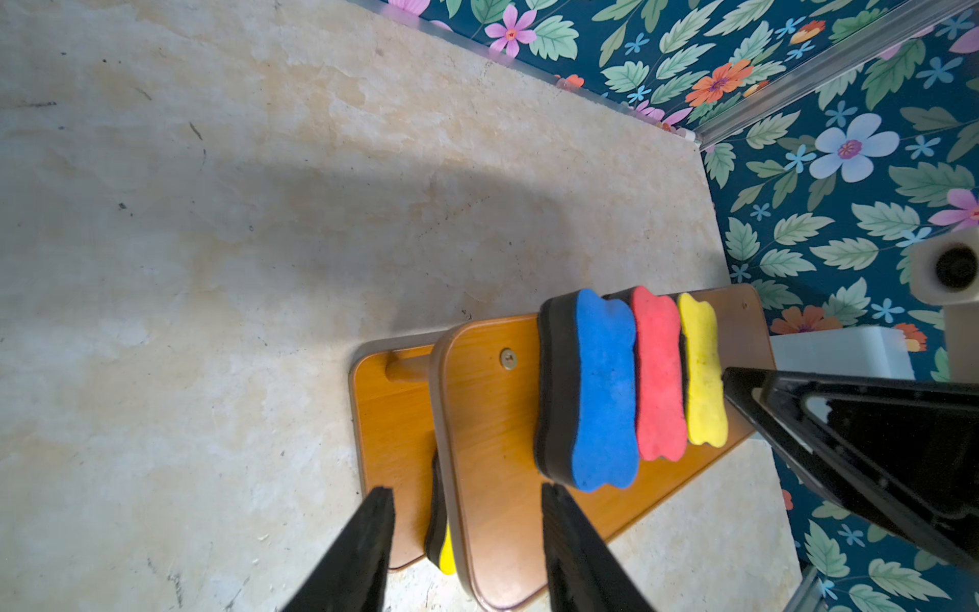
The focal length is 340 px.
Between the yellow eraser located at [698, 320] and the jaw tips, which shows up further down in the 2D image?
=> the jaw tips
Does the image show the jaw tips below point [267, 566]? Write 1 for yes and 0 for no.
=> 0
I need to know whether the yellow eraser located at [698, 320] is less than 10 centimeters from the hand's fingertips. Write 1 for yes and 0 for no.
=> 0
